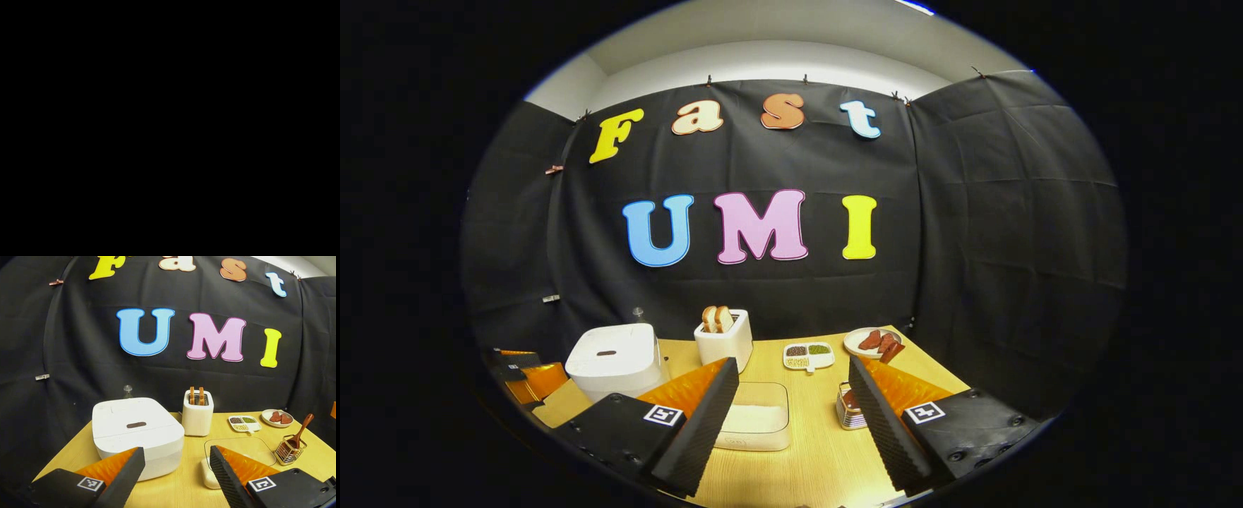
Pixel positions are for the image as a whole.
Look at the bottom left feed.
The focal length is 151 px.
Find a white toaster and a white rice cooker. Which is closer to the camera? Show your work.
White toaster: at (198, 414), depth ≈ 56.8 cm
White rice cooker: at (137, 439), depth ≈ 29.6 cm
Comparison: 29.6 < 56.8
Answer: white rice cooker
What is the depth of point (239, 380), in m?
0.842
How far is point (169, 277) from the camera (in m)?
0.707
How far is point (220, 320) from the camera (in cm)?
78.8
